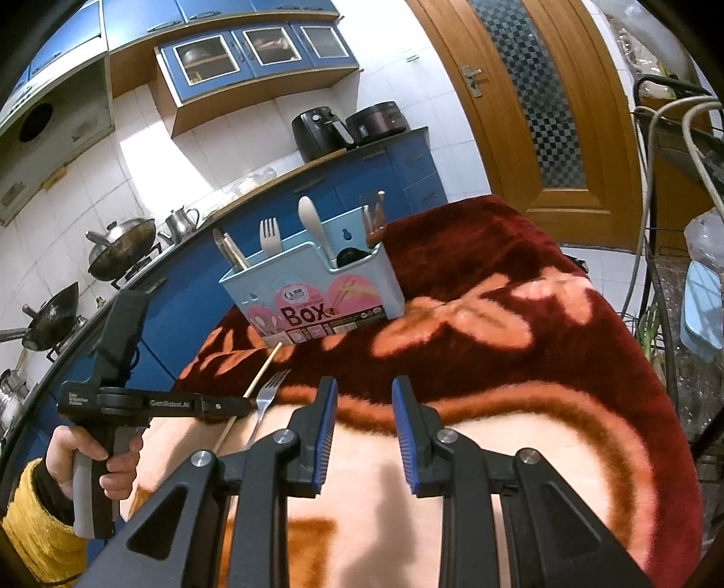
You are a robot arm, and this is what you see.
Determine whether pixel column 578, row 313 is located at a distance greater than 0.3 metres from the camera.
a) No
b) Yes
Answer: a
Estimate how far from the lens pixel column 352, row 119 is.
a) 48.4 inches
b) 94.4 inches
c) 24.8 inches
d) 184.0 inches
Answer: a
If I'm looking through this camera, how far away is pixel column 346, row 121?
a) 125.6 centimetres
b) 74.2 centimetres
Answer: a
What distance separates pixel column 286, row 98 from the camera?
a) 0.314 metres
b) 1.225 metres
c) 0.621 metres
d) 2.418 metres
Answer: b
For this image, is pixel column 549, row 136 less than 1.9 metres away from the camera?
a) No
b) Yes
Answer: b
